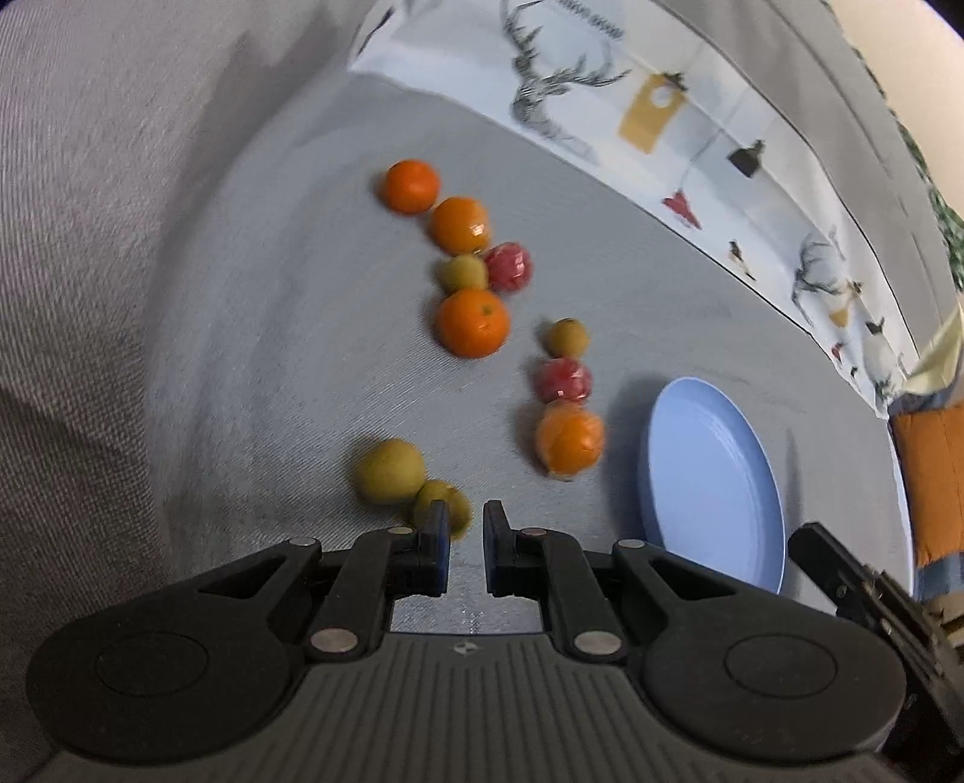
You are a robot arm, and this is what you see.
Input: Measured horizontally, which side edge of the photo is a shorter distance from the plate at [704, 466]: left or right?
Output: right
Input: Dragging both straight at the camera, does the small yellow-green fruit at [390, 474] reach it before the red fruit at [510, 262]?
Output: yes
